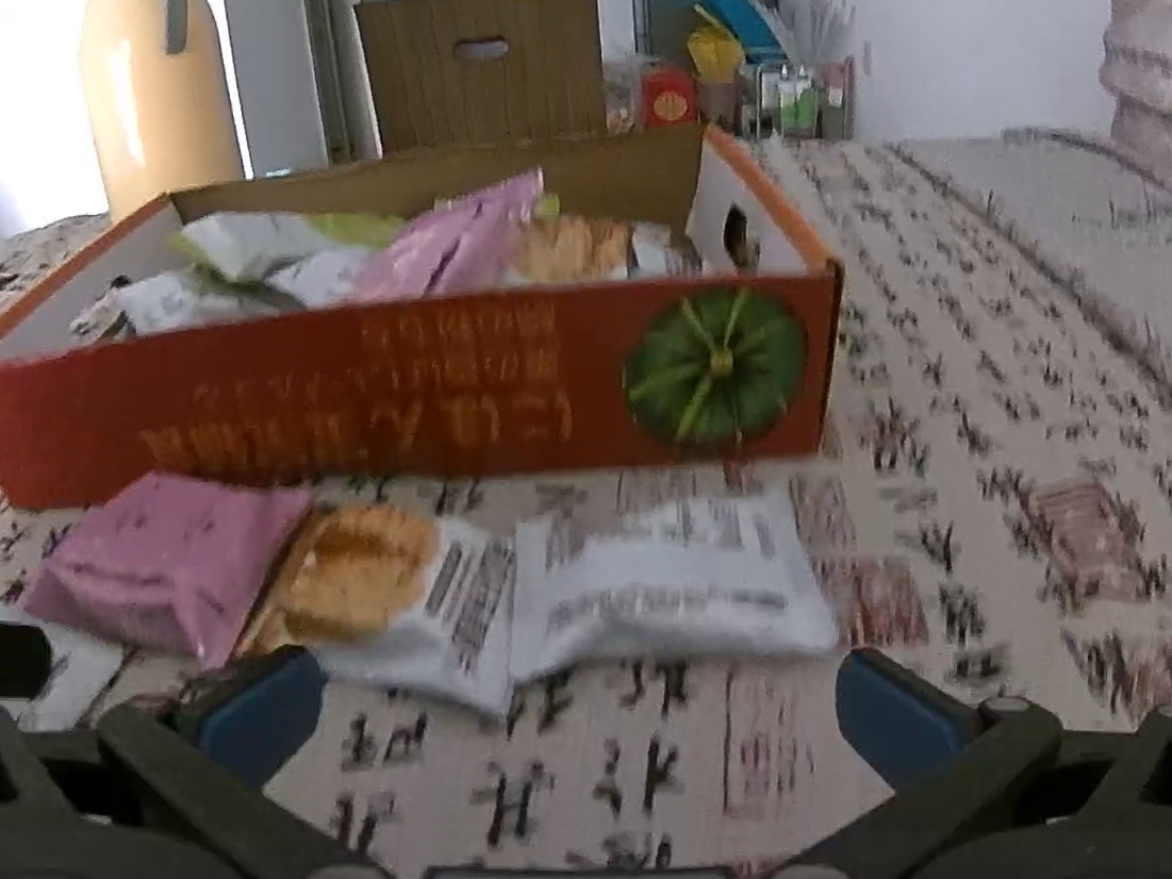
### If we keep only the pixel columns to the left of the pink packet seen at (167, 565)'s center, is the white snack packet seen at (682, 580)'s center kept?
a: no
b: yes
a: no

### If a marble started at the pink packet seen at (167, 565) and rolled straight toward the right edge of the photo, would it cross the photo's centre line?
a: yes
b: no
a: yes

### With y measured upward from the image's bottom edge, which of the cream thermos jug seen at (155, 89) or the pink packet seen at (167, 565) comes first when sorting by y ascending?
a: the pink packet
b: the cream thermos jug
a: the pink packet

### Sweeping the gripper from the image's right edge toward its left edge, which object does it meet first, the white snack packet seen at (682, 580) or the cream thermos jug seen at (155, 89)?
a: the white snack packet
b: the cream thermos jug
a: the white snack packet

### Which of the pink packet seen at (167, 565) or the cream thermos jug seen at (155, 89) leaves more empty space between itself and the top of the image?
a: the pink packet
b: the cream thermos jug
a: the pink packet

